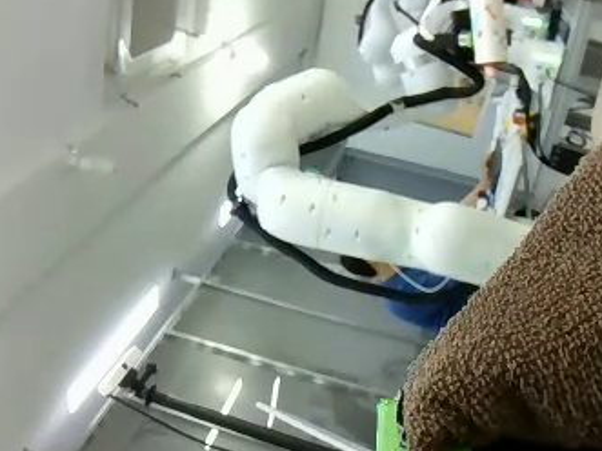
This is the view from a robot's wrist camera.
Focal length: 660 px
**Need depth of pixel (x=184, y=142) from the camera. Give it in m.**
about 3.744 m

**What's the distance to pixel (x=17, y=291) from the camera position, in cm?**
about 249.0 cm

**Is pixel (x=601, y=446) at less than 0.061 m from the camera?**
no

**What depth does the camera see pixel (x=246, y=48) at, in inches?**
about 167.0 in

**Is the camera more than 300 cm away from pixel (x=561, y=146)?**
no

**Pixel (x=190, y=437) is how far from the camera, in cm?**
about 334.2 cm

